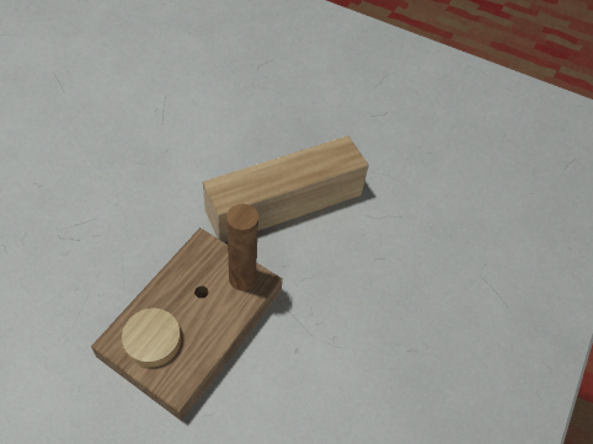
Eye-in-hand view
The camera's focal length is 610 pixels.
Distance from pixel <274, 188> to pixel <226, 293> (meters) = 0.066
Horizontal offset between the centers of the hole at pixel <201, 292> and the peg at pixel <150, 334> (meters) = 0.036
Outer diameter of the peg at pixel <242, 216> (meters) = 0.015
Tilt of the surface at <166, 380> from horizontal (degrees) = 0
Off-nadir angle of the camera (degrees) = 35
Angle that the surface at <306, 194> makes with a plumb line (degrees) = 0
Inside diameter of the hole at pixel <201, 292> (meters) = 0.007
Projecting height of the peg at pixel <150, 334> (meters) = 0.007
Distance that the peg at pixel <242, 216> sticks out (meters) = 0.059
